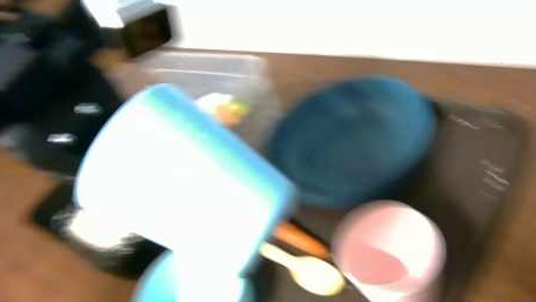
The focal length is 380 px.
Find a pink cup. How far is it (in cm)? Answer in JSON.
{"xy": [388, 241], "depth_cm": 32.7}
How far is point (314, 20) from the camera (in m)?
0.61
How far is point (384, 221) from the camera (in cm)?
31.4
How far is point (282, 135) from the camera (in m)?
0.49
